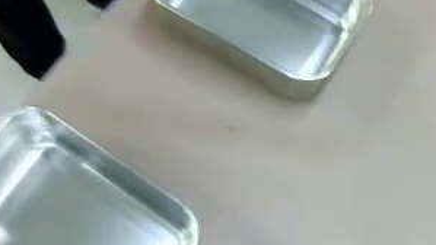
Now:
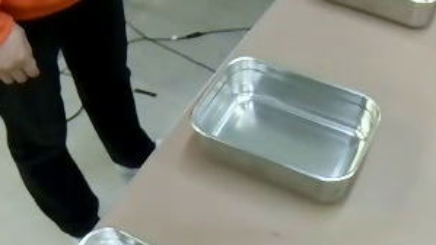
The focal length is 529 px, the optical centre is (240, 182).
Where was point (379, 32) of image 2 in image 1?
out of view
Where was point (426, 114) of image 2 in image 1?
[425, 12]
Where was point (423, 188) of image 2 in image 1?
[406, 98]
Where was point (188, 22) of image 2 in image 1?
out of view
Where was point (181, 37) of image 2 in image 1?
out of view
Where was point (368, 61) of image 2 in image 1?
out of view
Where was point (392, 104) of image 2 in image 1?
out of view
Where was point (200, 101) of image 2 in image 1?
out of view
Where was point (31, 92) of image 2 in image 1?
out of view
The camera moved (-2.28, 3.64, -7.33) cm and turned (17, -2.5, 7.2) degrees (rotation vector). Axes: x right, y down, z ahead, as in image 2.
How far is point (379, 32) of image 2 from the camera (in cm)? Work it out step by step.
Same point in image 1: out of view, so can't triangulate
Estimated depth ≈ 70.9 cm
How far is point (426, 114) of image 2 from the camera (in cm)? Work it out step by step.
Same point in image 1: (425, 12)
Lens distortion: too large to triangulate
Estimated depth ≈ 62.0 cm
